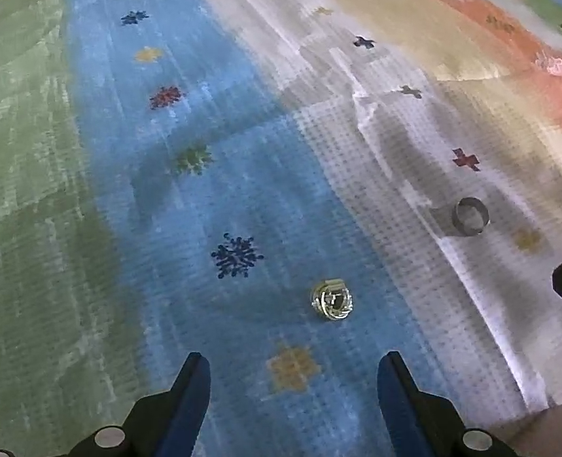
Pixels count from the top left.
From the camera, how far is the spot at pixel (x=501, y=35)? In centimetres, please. 30.6
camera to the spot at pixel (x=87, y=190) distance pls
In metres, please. 0.197
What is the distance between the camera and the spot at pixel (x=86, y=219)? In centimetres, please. 18.9
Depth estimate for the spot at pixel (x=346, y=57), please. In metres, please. 0.252
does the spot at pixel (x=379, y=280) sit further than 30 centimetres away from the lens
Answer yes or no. No.
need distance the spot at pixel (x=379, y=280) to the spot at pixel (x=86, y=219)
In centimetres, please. 14.8
